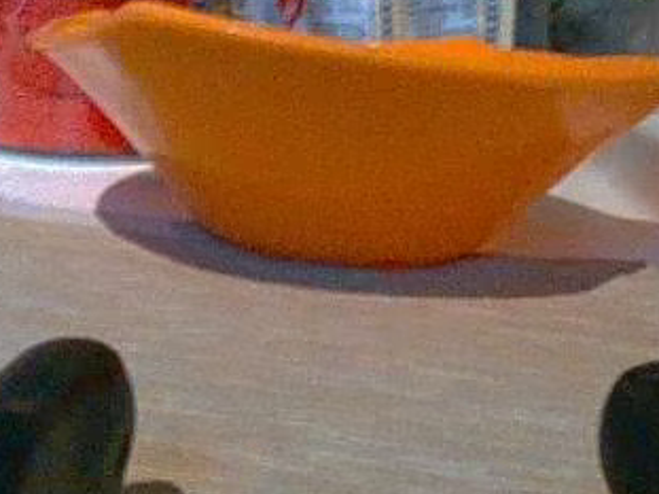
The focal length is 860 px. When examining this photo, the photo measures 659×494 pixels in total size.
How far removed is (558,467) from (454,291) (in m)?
0.088

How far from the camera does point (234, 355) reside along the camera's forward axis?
0.171 metres

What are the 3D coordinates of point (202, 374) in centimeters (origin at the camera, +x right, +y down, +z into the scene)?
(-2.4, 2.4, 16.1)

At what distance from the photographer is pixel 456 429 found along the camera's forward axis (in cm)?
14.6

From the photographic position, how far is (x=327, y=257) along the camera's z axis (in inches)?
9.04

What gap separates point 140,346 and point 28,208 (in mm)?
121

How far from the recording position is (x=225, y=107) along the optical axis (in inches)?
7.45

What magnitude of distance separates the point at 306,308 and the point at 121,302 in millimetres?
42

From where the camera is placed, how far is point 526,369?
17.4 cm

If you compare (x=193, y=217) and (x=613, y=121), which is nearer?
(x=613, y=121)

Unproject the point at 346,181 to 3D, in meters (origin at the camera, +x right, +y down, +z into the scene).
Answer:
(0.004, -0.015, 0.202)

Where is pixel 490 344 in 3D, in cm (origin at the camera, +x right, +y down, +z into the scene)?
(3.5, 2.1, 18.6)

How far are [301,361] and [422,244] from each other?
0.068 m

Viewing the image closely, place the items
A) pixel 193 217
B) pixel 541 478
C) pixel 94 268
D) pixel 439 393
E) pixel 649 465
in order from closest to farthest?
pixel 649 465 < pixel 541 478 < pixel 439 393 < pixel 94 268 < pixel 193 217

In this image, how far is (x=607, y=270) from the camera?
0.247 meters

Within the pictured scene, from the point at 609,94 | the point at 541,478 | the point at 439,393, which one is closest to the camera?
the point at 541,478

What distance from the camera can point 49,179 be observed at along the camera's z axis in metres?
0.320

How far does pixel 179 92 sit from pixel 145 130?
0.094 feet

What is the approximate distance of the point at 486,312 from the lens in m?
0.206

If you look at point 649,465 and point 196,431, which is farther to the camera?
point 196,431

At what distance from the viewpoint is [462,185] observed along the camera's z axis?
20.7cm

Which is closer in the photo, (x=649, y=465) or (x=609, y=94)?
(x=649, y=465)

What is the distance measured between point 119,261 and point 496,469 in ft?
0.416
